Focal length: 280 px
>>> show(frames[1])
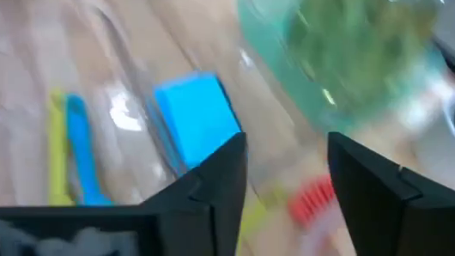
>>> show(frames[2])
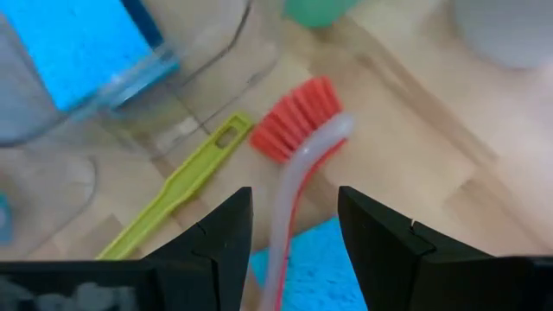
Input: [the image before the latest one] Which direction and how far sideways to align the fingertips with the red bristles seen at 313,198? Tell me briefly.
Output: Probably 0.040 metres right.
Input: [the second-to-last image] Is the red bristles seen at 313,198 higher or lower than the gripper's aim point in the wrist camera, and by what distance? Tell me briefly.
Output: About 0.161 metres down.
